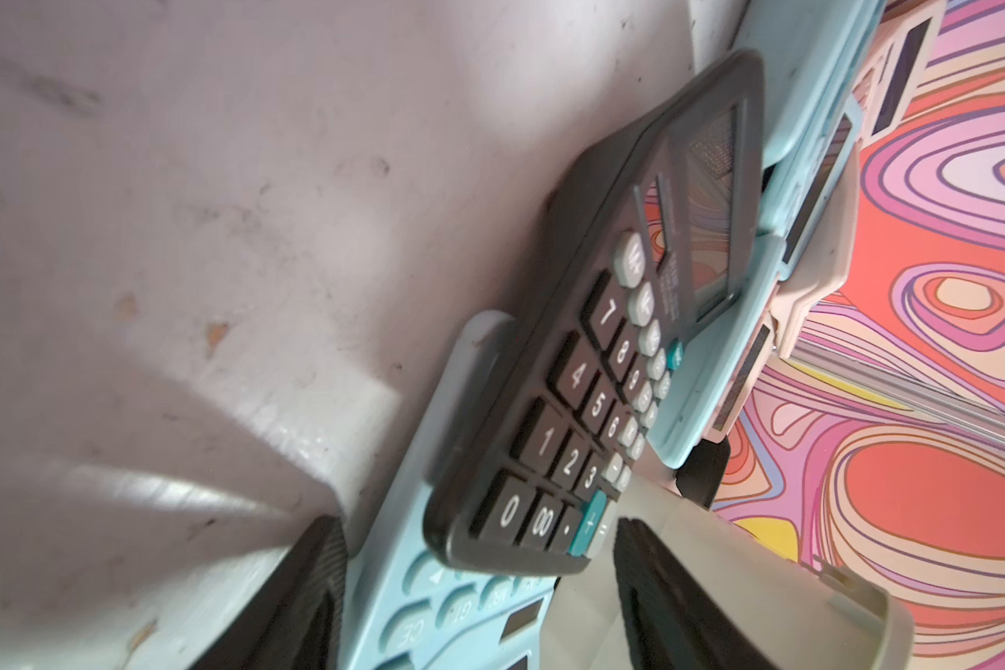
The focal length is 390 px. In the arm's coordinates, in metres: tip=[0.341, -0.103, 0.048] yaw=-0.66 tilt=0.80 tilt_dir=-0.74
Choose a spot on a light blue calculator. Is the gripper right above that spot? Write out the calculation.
Light blue calculator: pixel (428, 617)
Spot straight below the gripper: (502, 541)
Error right in the picture ≈ -0.017 m
Error up in the picture ≈ -0.026 m
Picture right, in the arm's axes = (cos(yaw), sin(yaw)) = (cos(-0.66), sin(-0.66)) = (0.790, -0.613)
Picture up, in the arm's axes = (-sin(yaw), cos(yaw)) = (0.613, 0.790)
Move = error right × picture right + error up × picture up = -0.017 × (0.790, -0.613) + (-0.026) × (0.613, 0.790) = (-0.029, -0.010) m
Goal = tip + move = (0.341, -0.103) + (-0.029, -0.010) = (0.312, -0.113) m
Length of the move = √((-0.029)² + (-0.010)²) = 0.031 m
Lined up (within 0.02 m)? 0.031 ≥ 0.02, so no
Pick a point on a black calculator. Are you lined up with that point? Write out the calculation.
Black calculator: pixel (651, 214)
Spot straight below the gripper: (502, 541)
Error right in the picture ≈ 0.057 m
Error up in the picture ≈ 0.064 m
Picture right, in the arm's axes = (cos(yaw), sin(yaw)) = (cos(-0.66), sin(-0.66)) = (0.790, -0.613)
Picture up, in the arm's axes = (-sin(yaw), cos(yaw)) = (0.613, 0.790)
Move = error right × picture right + error up × picture up = 0.057 × (0.790, -0.613) + 0.064 × (0.613, 0.790) = (0.084, 0.016) m
Goal = tip + move = (0.341, -0.103) + (0.084, 0.016) = (0.425, -0.087) m
Length of the move = √(0.084² + 0.016²) = 0.086 m
Lined up (within 0.02 m)? 0.086 ≥ 0.02, so no
